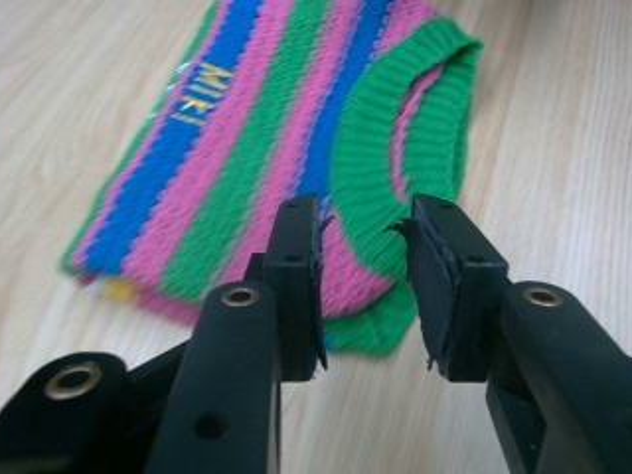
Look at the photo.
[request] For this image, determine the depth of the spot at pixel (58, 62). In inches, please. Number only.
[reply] 9.6
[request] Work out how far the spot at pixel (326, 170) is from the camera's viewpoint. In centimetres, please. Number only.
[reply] 16.5
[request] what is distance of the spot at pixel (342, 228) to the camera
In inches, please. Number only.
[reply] 5.8
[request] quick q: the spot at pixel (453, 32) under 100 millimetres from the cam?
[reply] No.
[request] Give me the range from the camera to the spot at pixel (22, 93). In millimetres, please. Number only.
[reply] 234
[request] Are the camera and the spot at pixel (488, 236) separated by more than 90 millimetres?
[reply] Yes.
